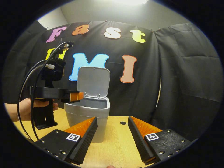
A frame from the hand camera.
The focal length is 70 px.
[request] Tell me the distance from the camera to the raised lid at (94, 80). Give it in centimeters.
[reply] 41.8
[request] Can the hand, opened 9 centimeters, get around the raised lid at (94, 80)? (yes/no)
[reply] no
